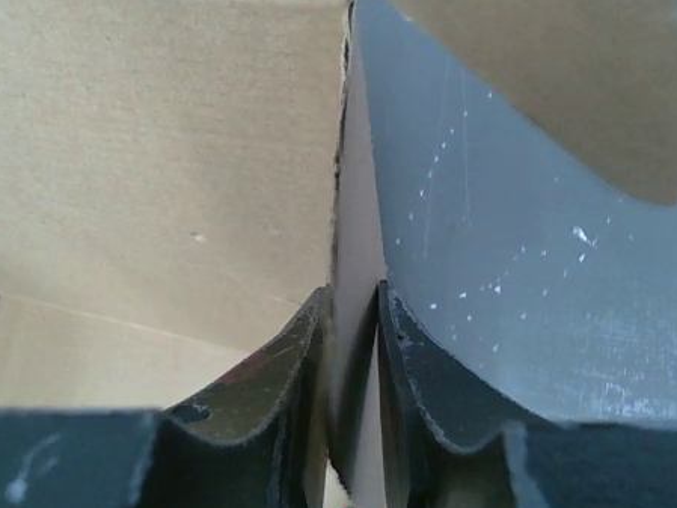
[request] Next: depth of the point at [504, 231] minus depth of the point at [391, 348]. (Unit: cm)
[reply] ~19.1 centimeters
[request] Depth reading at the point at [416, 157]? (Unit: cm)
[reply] ~31.0 centimeters
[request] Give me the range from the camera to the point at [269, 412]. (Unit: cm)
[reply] ~7.6 centimeters
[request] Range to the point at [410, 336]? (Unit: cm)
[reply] ~10.9 centimeters
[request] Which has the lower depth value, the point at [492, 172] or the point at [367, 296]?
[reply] the point at [367, 296]
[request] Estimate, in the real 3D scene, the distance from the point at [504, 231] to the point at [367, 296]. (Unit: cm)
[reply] ~17.8 centimeters
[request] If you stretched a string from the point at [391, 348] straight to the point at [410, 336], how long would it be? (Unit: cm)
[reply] ~0.6 centimeters
